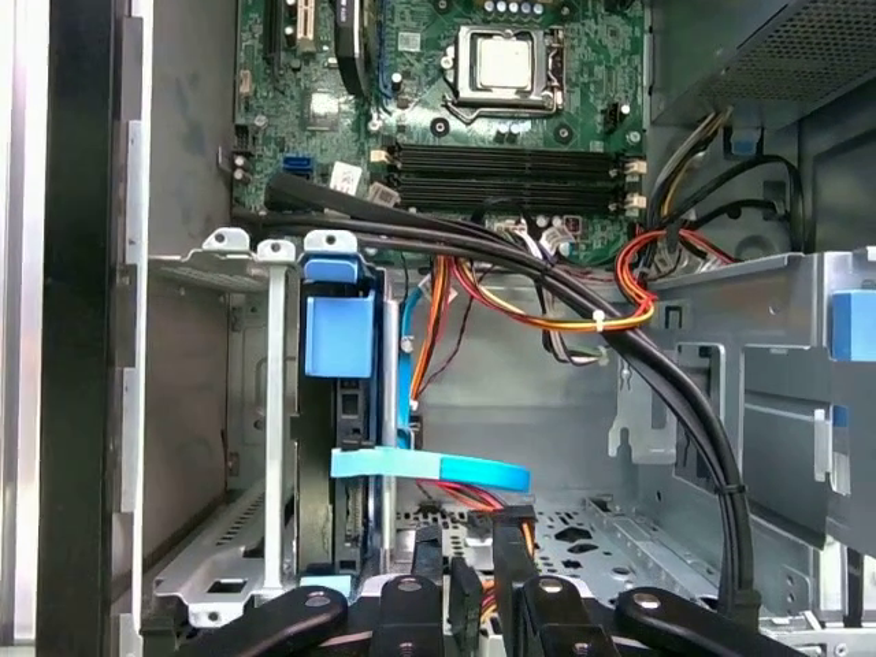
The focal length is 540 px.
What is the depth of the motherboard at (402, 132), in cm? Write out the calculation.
Actual size ≈ 24.4 cm
Edges: (236, 132), (642, 132)
Size in the image = 642 − 236 = 406 px
Depth = focal length × actual size / size in the image = 540 × 24.4 / 406 = 32.5 cm
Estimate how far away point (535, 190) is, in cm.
32.1
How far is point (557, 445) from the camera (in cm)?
34.4
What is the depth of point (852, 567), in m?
0.185
